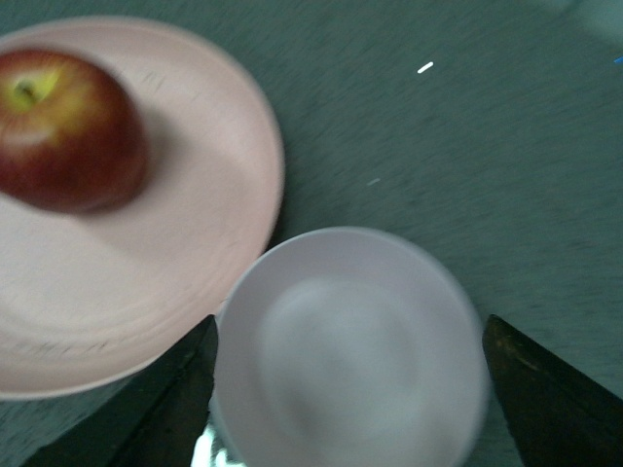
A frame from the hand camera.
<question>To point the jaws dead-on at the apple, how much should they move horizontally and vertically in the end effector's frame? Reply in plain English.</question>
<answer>Needs 11.8 centimetres to the left and 1.8 centimetres up to point at the apple.</answer>
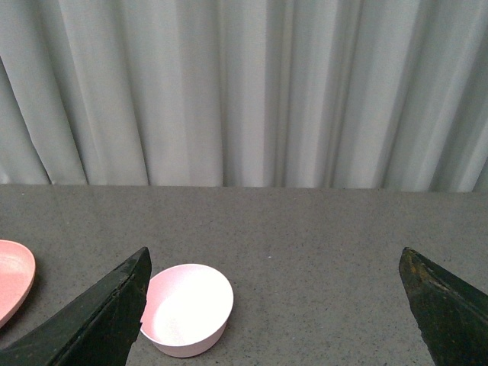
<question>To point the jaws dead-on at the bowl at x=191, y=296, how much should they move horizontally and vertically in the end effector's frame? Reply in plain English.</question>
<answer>Needs 8.6 centimetres to the left and 28.7 centimetres down to point at the bowl at x=191, y=296.</answer>
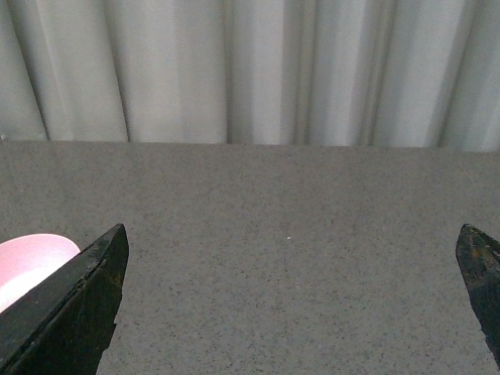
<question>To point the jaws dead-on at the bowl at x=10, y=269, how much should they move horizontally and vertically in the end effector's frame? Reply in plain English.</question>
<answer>Needs 26.8 centimetres to the left and 26.2 centimetres down to point at the bowl at x=10, y=269.</answer>
